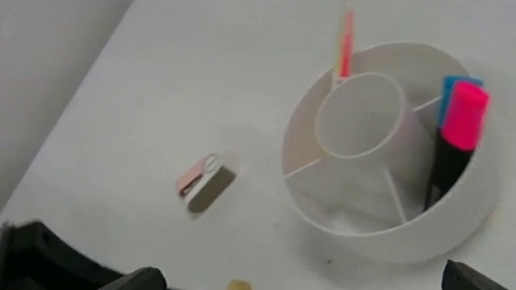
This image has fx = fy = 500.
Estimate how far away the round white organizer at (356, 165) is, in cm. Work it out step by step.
True size ≈ 13.3 cm
Edge pixels: (348, 80), (444, 252)
Size in the image = √((444 − 348)² + (252 − 80)²) = 197 px
Distance from the camera = focal length × true size / size in the image = 500 × 13.3 / 197 = 33.8 cm
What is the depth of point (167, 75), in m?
0.636
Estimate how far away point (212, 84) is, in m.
0.585
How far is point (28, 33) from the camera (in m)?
0.689
